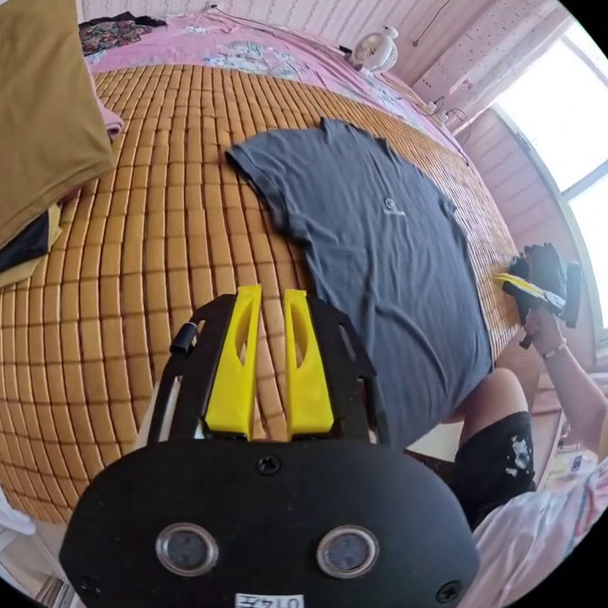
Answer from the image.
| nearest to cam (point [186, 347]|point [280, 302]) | Point [186, 347] |
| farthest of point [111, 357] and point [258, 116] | Point [258, 116] |
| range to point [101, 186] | 18.2 cm |
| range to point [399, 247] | 37.0 cm |
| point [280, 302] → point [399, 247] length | 24.5 cm |
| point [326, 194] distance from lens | 32.6 cm |
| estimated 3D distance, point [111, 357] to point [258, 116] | 44.1 cm |
